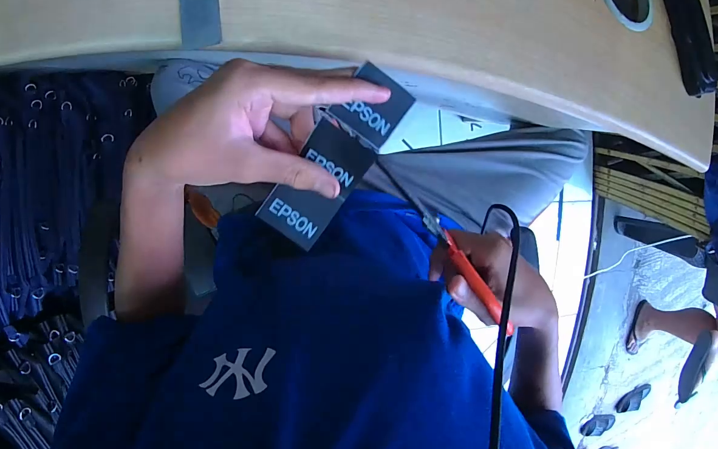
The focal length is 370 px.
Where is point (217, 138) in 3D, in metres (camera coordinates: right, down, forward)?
(-0.076, -0.047, 0.189)

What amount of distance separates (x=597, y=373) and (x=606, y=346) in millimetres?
137

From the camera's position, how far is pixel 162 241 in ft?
0.819

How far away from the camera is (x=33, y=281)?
0.448m

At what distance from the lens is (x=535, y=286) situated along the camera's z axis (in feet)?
0.932

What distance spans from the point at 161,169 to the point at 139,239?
72 millimetres

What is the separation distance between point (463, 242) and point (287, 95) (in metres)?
0.185

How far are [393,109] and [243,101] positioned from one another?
0.292 feet

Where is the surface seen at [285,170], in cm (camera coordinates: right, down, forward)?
(-4.2, -3.1, 21.0)

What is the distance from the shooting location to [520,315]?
0.274 m

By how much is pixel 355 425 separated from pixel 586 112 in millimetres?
261

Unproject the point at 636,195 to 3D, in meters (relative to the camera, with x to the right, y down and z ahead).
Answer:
(0.757, -0.076, 0.797)

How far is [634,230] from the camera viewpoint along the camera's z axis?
1.089 m

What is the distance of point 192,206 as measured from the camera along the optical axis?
1.714 ft

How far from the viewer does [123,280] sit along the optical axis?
0.836ft

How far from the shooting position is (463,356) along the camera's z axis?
0.837 feet

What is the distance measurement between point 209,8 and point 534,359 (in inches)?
15.79

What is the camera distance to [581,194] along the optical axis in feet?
3.361
